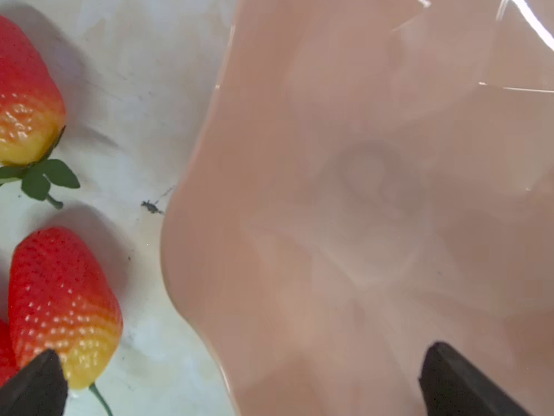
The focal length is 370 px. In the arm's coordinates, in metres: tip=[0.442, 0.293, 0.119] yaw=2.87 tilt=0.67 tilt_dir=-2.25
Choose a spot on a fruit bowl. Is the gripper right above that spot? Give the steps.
Fruit bowl: at (389, 95)
Going straight down, the gripper lands at: (212, 324)
Error right in the image: about 0.113 m
Error up in the image: about 0.102 m
Image right, in the arm's axes = (cos(yaw), sin(yaw)) = (cos(2.87), sin(2.87)) = (-0.963, 0.268)
Image up, in the arm's axes = (-sin(yaw), cos(yaw)) = (-0.268, -0.963)
Move = error right * image right + error up * image up = 0.113 * (-0.963, 0.268) + 0.102 * (-0.268, -0.963) = (-0.136, -0.068) m
Target = tip + move = (0.442, 0.293) + (-0.136, -0.068) = (0.306, 0.225) m
Length of the move = sqrt((-0.136)^2 + (-0.068)^2) = 0.152 m
Lined up (within 0.02 m)? 0.152 >= 0.02, so no
